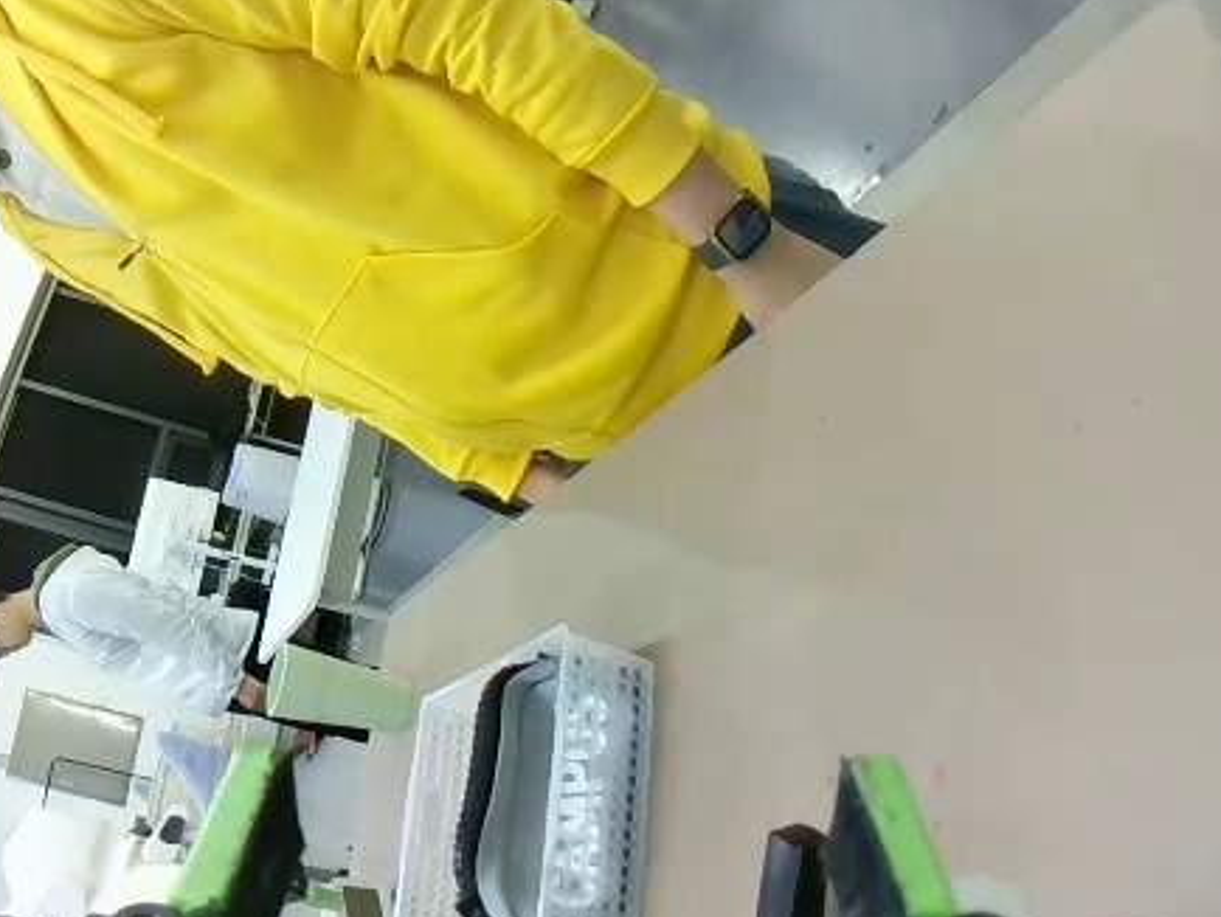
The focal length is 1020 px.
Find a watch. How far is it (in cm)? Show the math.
Position in the image: (741, 234)
Edge pixels: (709, 271), (764, 206)
Size in the image = sqrt((764 - 709)^2 + (271 - 206)^2) = 85 px
Actual size: about 6.1 cm
Distance from the camera = focal length * actual size / size in the image = 1020 * 6.1 / 85 = 73.2 cm
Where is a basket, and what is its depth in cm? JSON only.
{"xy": [597, 803], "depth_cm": 61.3}
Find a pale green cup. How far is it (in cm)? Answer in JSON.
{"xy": [322, 690], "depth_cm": 111.9}
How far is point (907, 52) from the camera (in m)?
2.015
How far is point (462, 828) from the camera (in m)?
0.629
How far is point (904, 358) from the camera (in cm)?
51.0
